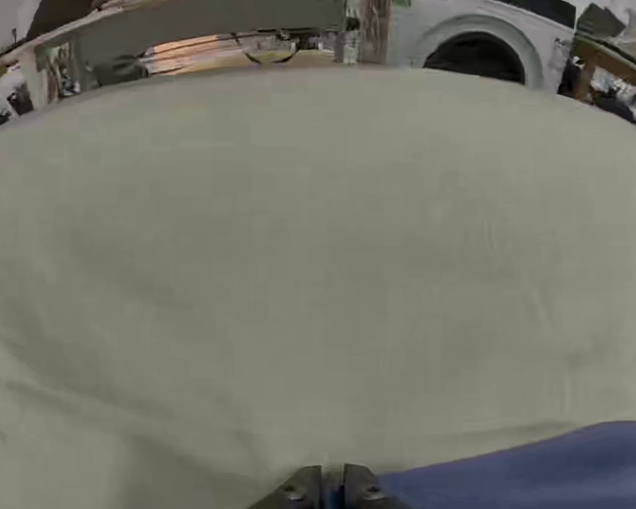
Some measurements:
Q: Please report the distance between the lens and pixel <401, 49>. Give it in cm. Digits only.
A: 83.4
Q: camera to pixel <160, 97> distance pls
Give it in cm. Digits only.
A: 42.5
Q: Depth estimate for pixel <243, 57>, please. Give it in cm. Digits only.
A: 117.2
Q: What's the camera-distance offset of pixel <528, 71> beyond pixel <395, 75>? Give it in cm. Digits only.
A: 34.2
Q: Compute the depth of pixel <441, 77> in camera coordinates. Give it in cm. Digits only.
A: 54.9
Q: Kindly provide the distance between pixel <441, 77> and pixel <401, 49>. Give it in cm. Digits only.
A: 38.0
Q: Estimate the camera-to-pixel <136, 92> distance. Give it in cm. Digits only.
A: 49.0
